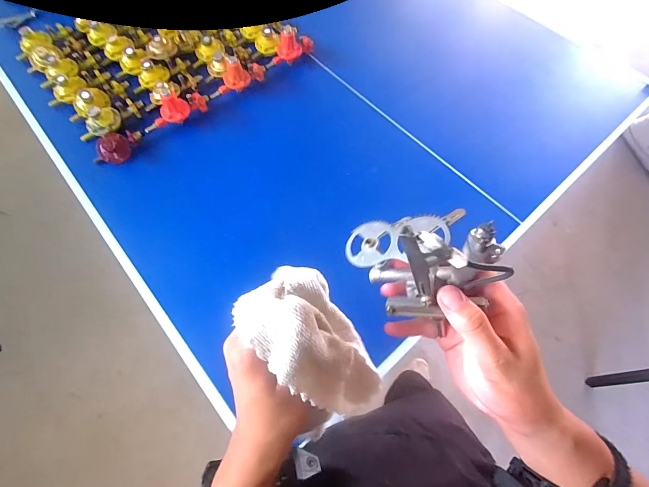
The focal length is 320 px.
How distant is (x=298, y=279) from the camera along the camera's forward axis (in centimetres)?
25.8

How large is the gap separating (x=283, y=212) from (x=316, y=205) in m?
0.117

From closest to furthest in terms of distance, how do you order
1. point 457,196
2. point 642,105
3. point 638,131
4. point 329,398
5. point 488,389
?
point 488,389 < point 329,398 < point 457,196 < point 642,105 < point 638,131

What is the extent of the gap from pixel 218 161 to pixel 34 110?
1.604 ft

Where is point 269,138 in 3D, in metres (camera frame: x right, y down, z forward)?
(-0.173, -0.330, 0.998)

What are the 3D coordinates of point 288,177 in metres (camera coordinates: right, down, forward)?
(-0.121, -0.220, 1.059)

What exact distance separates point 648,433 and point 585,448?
1537 millimetres

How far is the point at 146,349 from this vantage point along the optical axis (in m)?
1.309

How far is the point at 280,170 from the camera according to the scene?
1.046 meters

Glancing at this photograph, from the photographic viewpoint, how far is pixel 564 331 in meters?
1.422

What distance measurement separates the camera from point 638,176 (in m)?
1.754

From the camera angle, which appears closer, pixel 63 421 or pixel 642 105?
pixel 642 105

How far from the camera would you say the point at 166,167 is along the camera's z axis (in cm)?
88.7

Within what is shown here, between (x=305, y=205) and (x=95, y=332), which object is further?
(x=95, y=332)

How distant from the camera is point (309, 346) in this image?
0.231 metres

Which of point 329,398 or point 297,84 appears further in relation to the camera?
point 297,84

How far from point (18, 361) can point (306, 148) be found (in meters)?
1.514

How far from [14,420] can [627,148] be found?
324.6 centimetres

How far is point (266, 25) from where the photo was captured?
97.3cm

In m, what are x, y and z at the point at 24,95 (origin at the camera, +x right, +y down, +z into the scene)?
(-0.830, -0.409, 0.883)

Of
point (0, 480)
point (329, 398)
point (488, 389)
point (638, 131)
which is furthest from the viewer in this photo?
point (638, 131)

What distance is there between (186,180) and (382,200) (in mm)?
593

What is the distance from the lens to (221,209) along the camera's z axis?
3.335 ft
